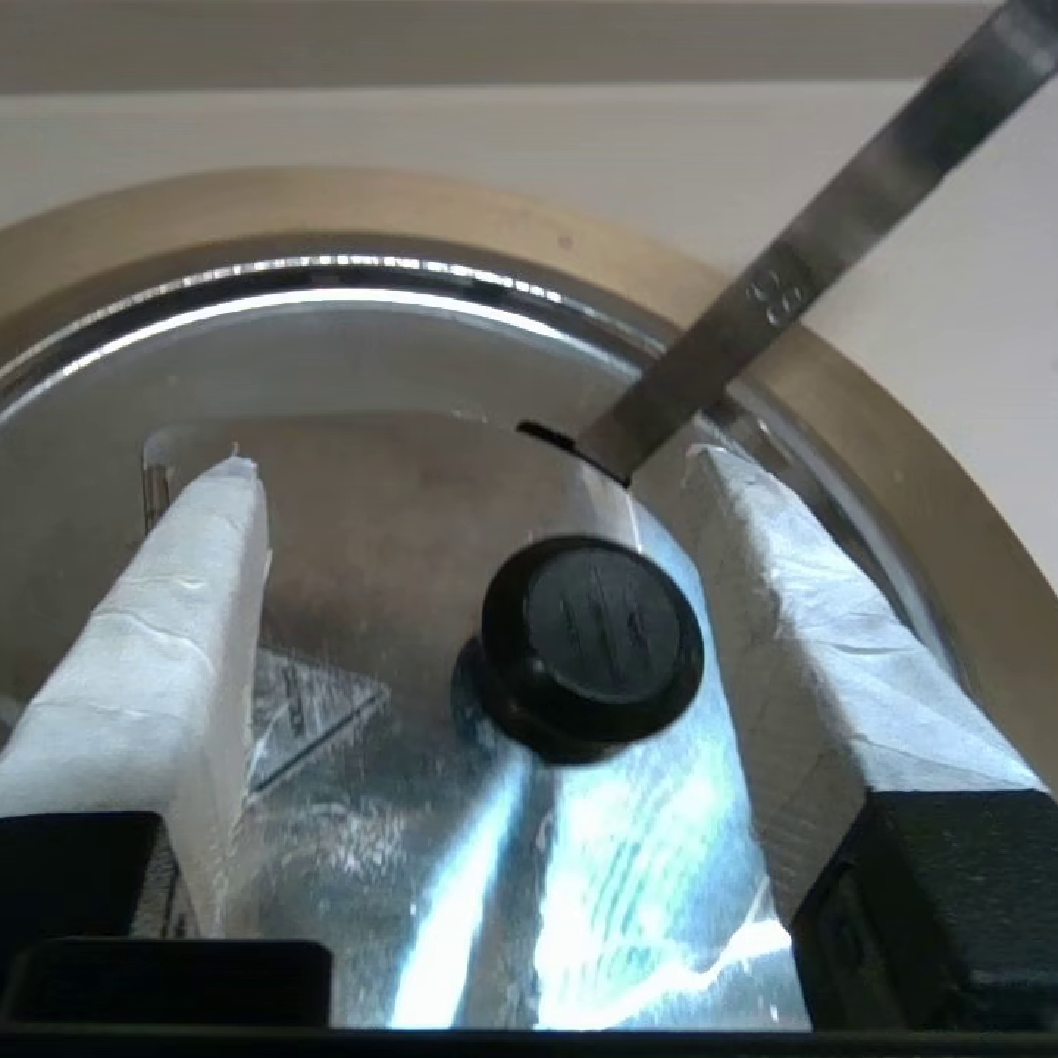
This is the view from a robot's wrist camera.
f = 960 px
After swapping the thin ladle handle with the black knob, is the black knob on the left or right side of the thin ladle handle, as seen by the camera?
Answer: right
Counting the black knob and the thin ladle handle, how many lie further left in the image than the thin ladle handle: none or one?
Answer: one
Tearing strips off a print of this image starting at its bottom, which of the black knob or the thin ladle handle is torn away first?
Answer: the black knob
